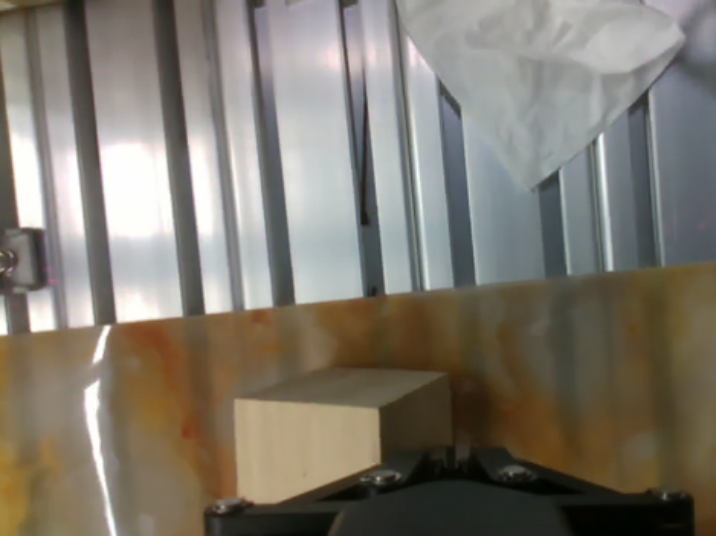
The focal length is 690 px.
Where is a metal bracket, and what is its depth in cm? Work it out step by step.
Location: (6, 258)
Opposite edges: (3, 235), (9, 294)
Apparent size = √((9 − 3)² + (294 − 235)²) = 59 px
Actual size ≈ 2.6 cm
Depth = focal length × actual size ÷ apparent size = 690 × 2.6 ÷ 59 = 30.4 cm
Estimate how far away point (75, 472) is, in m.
0.31
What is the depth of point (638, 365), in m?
0.29
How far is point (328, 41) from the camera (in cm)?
29.6
